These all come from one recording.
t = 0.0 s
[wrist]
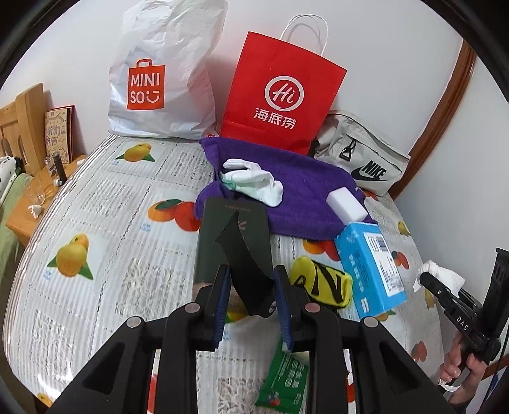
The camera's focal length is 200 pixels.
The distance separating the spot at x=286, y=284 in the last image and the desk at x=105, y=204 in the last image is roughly 28.4 cm.
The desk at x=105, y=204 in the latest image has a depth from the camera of 23.7 cm.
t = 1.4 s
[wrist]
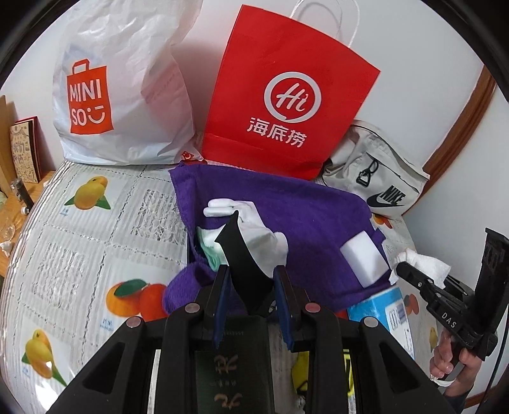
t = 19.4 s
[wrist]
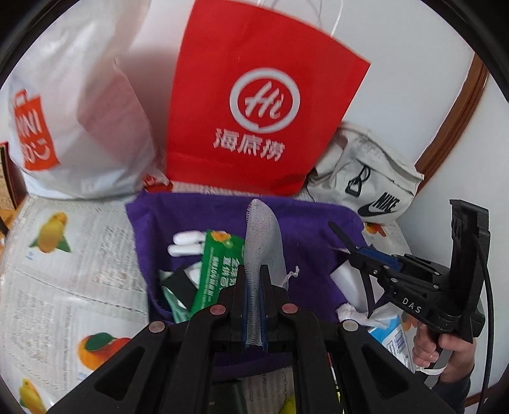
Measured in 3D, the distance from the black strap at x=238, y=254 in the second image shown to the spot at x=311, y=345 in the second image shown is 8.0 cm.
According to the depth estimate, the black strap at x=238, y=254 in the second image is 13.0 cm from the camera.
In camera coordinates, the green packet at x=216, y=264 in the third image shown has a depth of 19.2 cm.
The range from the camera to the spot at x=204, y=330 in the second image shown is 6.7 cm.
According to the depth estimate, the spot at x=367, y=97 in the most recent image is 30.6 cm from the camera.
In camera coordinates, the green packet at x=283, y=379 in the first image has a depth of 16.5 cm.
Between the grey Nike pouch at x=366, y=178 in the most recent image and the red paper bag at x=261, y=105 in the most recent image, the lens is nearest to the red paper bag.
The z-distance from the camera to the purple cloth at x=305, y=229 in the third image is 30.9 cm.
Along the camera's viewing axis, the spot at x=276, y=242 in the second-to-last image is 23.5 cm out.
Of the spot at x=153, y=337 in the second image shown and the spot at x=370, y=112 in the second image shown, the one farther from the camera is the spot at x=370, y=112 in the second image shown.
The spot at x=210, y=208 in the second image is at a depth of 25.0 cm.
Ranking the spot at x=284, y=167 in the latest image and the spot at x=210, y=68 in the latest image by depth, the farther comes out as the spot at x=284, y=167 in the latest image.
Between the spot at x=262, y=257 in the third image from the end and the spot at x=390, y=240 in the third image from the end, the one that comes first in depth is the spot at x=262, y=257 in the third image from the end.
